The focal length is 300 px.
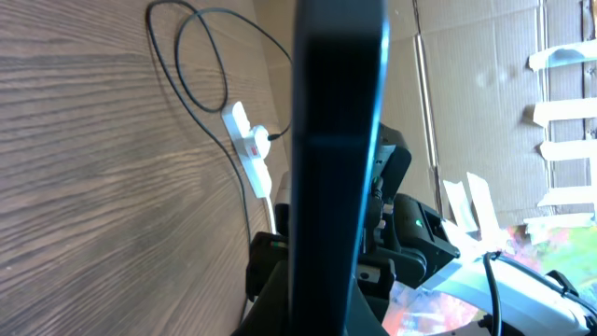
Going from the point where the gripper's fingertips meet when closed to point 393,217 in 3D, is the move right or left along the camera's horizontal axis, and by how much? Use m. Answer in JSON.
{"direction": "right", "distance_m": 0.088}

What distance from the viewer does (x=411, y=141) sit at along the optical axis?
35.95 inches

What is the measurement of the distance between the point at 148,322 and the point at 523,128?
3.259ft

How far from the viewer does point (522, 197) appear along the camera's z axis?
2.929 feet

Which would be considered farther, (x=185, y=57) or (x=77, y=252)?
(x=185, y=57)

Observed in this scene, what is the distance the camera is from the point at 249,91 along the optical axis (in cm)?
73.0

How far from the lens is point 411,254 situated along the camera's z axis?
259mm

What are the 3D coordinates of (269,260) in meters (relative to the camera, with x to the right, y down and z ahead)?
(-0.021, 0.064, 0.212)

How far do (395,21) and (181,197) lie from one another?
0.77m

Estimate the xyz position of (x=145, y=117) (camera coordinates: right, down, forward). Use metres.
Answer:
(-0.177, -0.059, 0.346)

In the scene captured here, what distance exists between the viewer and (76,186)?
250 millimetres

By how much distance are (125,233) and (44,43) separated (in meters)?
0.18

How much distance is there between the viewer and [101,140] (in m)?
0.28

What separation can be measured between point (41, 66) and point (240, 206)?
369mm

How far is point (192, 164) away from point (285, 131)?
527 mm

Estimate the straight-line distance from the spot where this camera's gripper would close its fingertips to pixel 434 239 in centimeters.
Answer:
21.7

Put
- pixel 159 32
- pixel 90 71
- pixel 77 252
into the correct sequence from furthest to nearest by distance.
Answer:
pixel 159 32 > pixel 90 71 > pixel 77 252

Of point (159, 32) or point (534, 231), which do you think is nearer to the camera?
point (159, 32)

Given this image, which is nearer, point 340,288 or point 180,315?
point 340,288

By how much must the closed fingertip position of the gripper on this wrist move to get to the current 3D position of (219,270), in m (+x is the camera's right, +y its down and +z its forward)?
(-0.118, 0.118, 0.357)

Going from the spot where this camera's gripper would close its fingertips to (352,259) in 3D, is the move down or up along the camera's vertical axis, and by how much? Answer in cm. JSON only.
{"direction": "up", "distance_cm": 1.8}

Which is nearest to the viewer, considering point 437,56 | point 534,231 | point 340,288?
point 340,288

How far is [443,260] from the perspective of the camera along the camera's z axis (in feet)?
0.88

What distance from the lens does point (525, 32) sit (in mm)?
791

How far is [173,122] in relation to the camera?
0.40 metres

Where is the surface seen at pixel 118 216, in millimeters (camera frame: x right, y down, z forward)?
(-173, 45, 287)

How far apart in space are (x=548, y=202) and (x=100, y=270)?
1.10m
